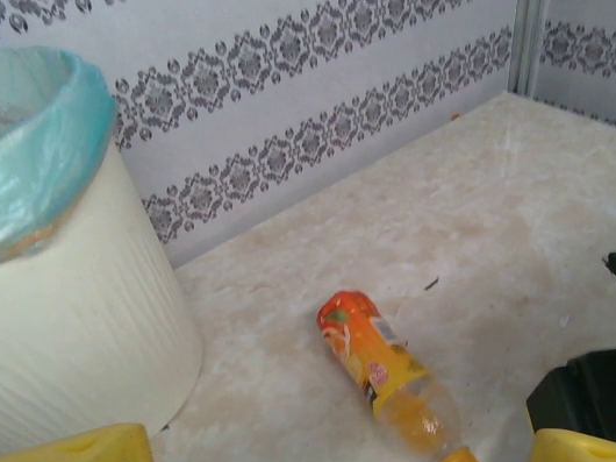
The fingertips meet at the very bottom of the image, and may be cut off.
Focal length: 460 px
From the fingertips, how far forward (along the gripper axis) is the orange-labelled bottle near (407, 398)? 22.6 cm ahead.
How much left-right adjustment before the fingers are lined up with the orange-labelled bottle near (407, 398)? 5.6 cm right, approximately.
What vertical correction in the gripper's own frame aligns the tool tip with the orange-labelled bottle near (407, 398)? Move the gripper 17.7 cm down.
